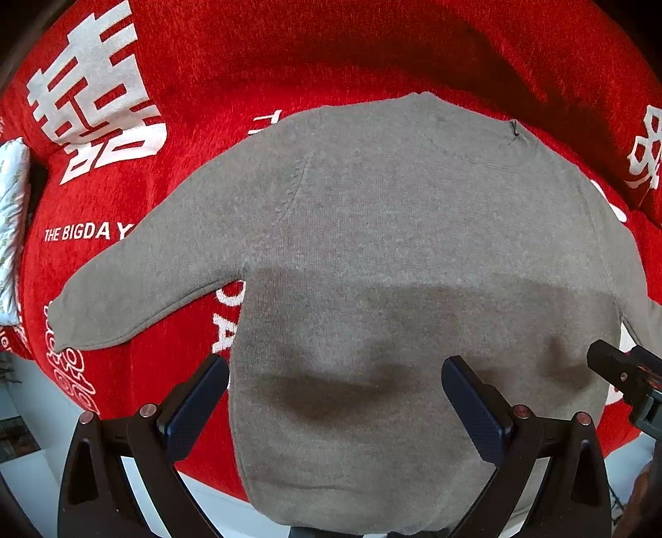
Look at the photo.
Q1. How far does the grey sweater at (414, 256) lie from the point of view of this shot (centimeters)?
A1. 17 cm

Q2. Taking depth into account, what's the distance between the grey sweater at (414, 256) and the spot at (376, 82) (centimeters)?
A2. 20 cm

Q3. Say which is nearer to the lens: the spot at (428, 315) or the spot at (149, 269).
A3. The spot at (428, 315)

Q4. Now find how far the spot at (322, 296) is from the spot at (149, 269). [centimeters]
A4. 17 cm

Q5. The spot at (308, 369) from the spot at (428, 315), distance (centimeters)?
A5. 9 cm

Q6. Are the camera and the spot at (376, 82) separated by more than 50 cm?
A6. No

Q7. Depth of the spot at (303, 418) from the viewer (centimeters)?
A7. 16 cm

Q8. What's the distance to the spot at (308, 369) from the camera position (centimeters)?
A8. 16 cm

